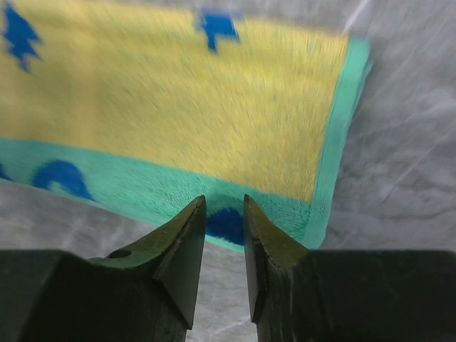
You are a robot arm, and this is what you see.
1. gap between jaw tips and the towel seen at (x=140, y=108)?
7.2cm
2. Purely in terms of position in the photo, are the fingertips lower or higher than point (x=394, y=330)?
higher
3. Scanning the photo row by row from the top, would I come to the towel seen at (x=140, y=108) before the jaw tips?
yes
